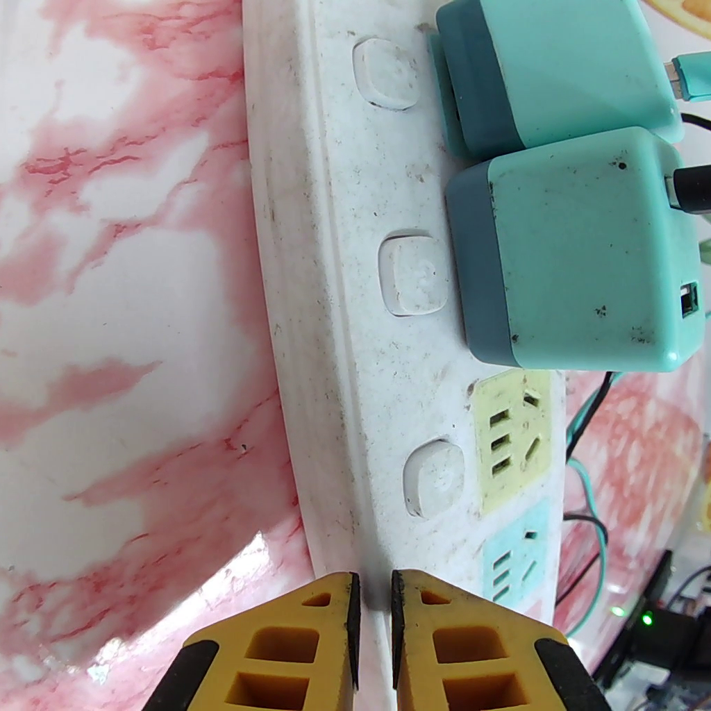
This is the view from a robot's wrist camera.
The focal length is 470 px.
In image pixel coordinates, with x growing rightward, does the power strip at <330, 278> have a smaller x value than the blue socket at <517, 563>? yes
Suppose the power strip at <330, 278> and the yellow socket at <514, 445> swapped positions. From the camera's view, which side of the power strip at <330, 278> would the yellow socket at <514, 445> sit on, right or left? left
If this were one lens of a stereo pair, which would show the larger disparity between left and right images: the power strip at <330, 278> or the blue socket at <517, 563>? the power strip
